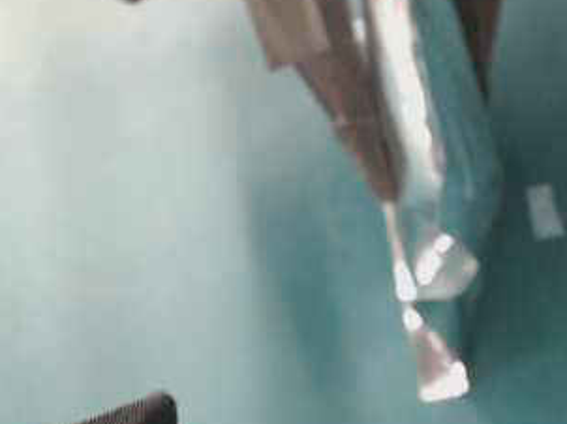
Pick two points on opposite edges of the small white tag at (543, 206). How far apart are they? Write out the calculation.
Actual span ≈ 2.0 cm
Edges: (538, 182), (550, 239)
Span in pixels = √((550 - 538)² + (239 - 182)²) = 58 px
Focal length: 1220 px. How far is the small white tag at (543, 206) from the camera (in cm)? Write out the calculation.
Depth = focal length × actual span / span in pixels = 1220 × 2.0 / 58 = 42.1 cm
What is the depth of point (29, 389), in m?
0.385
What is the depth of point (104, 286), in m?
0.394
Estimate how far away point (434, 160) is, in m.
0.269
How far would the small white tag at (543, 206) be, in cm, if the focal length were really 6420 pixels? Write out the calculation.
Depth = focal length × actual span / span in pixels = 6420 × 2.0 / 58 = 221.4 cm
